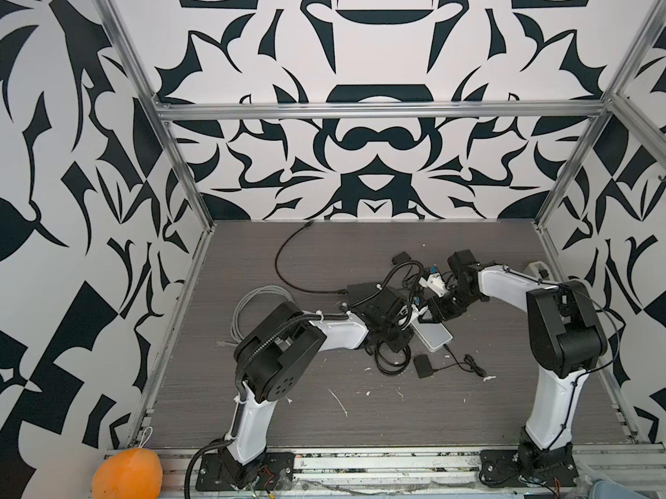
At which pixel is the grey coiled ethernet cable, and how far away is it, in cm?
(243, 300), 101.6 cm
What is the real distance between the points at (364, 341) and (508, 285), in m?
0.299
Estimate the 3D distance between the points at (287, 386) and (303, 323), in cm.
9.7
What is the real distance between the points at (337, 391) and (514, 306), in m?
0.469
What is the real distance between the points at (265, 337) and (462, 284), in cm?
45.9
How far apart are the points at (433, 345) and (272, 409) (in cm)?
46.5
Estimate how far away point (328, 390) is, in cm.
86.9
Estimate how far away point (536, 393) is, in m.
0.641
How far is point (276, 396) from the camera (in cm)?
53.5
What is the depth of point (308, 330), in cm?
53.6
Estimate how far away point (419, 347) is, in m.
0.943
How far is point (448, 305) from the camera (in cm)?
88.4
